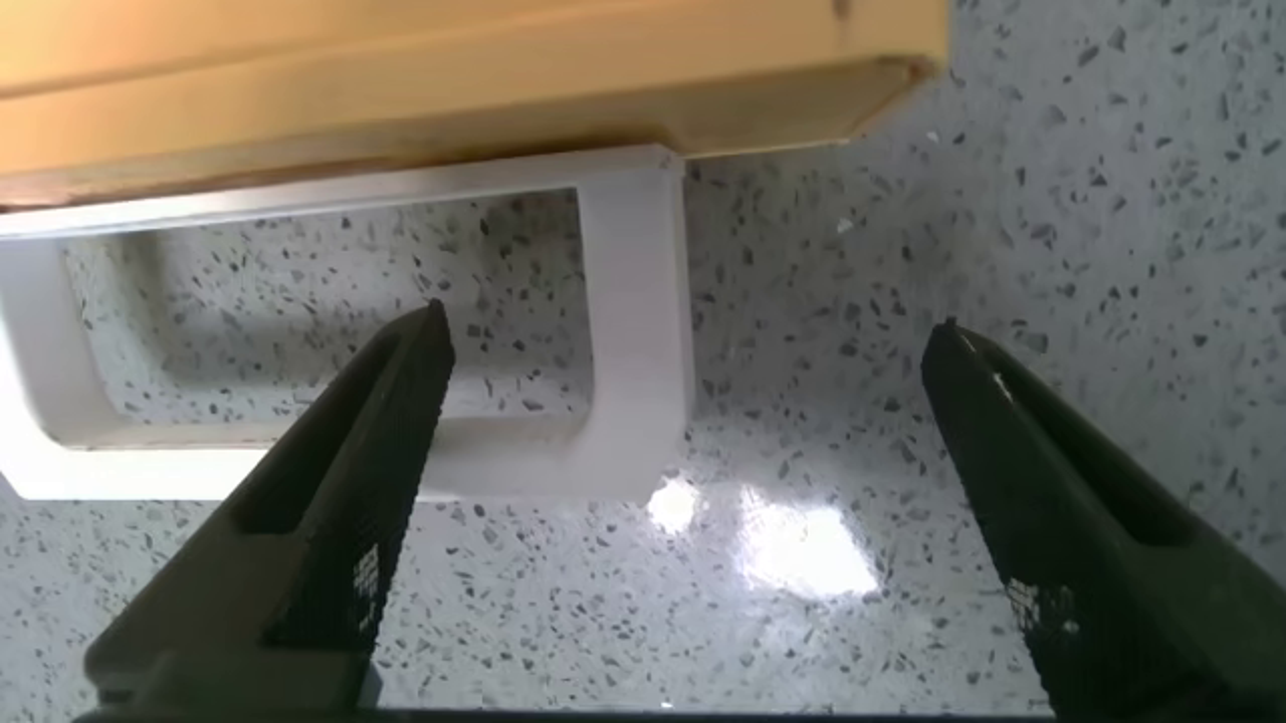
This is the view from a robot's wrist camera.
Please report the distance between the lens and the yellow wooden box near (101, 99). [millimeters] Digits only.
69

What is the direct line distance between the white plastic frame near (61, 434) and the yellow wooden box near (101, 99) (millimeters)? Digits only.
95

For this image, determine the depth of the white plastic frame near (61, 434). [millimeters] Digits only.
130

